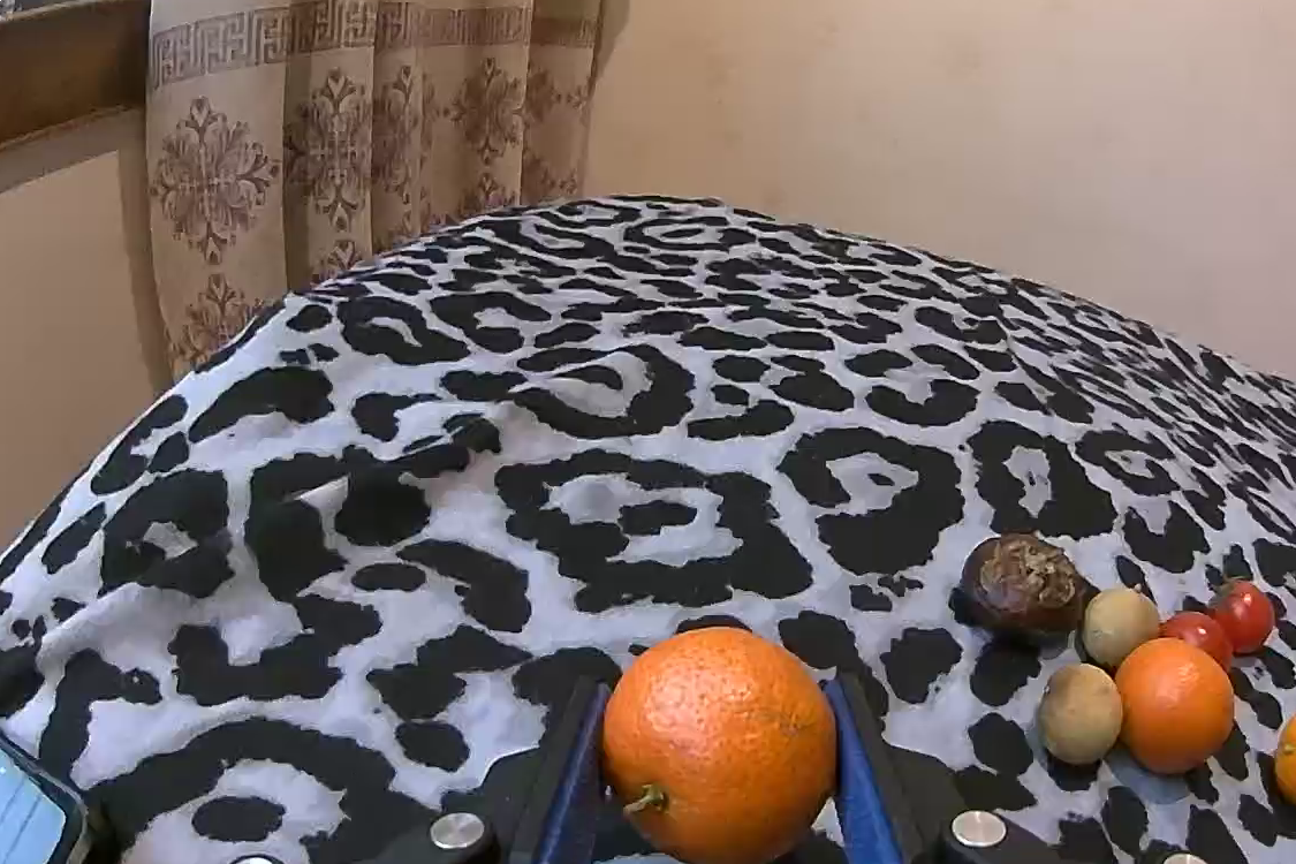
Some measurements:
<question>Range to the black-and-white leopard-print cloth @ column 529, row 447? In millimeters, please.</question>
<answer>The black-and-white leopard-print cloth @ column 529, row 447 has a depth from the camera of 232 millimeters.</answer>
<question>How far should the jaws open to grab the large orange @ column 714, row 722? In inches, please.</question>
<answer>The large orange @ column 714, row 722 measures 1.4 inches across.</answer>
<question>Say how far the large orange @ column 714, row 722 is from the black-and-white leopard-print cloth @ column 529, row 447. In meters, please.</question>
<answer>As the crow flies, the large orange @ column 714, row 722 to the black-and-white leopard-print cloth @ column 529, row 447 is 0.158 meters.</answer>
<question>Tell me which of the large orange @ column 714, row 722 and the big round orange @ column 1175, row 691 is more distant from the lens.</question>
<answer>Measured from the camera, the farther of the large orange @ column 714, row 722 and the big round orange @ column 1175, row 691 is the big round orange.</answer>
